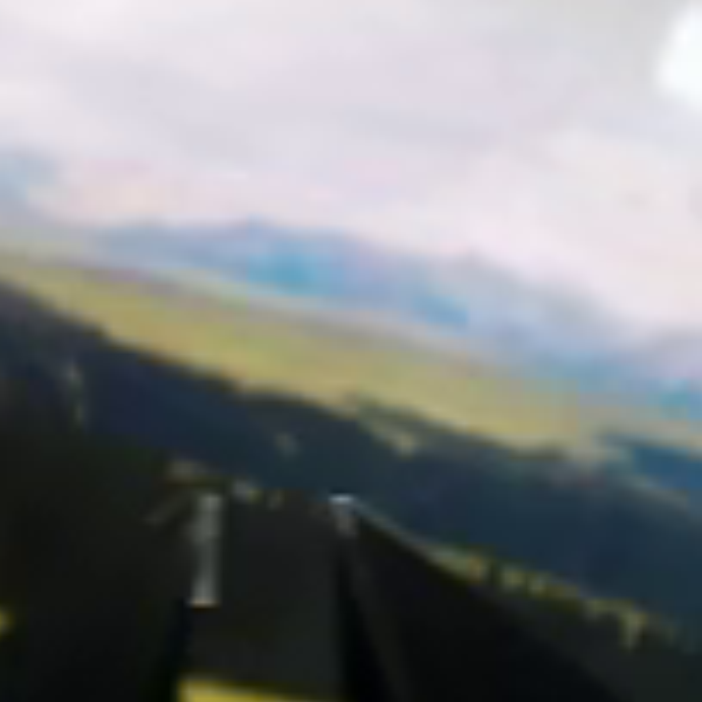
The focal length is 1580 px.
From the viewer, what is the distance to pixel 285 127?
2.723 feet

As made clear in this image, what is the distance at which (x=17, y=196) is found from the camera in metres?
0.78

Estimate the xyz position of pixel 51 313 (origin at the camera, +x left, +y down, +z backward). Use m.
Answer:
(0.141, -0.018, -0.737)

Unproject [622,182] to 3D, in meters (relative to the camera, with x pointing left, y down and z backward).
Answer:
(-0.138, -0.086, -0.813)

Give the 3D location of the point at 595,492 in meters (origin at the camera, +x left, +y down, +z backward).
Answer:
(-0.108, 0.062, -0.706)

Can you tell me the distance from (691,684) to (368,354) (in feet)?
0.70

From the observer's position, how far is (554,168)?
0.82 metres

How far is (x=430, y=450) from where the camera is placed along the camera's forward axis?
2.340ft

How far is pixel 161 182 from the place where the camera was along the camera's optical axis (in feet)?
2.63

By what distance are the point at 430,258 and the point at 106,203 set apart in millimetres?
164

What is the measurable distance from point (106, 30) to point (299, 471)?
29.7cm

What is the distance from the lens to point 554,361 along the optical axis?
752 mm

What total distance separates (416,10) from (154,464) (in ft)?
1.06

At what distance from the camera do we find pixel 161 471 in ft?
2.27

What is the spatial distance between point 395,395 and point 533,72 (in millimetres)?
228

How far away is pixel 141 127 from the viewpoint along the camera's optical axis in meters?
0.82

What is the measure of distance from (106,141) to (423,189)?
0.540 feet

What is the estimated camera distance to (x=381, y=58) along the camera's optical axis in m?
0.86
